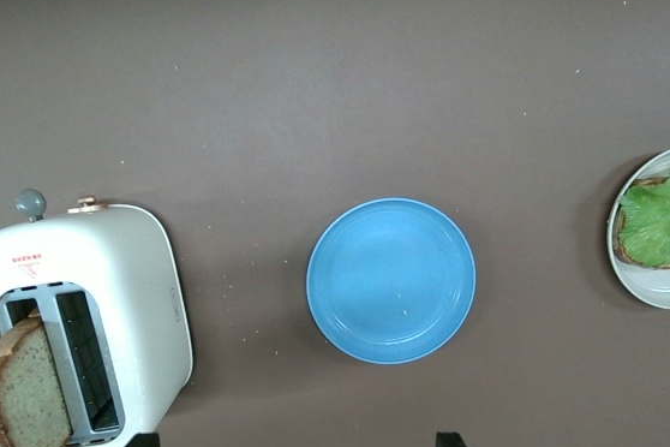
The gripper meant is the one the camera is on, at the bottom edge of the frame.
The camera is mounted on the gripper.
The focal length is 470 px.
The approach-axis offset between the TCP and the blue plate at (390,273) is 39.4cm.
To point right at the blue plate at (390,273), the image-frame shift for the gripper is up.
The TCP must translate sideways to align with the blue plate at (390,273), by 8.3cm to the right.
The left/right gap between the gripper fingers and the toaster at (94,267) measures 18.6cm to the left.
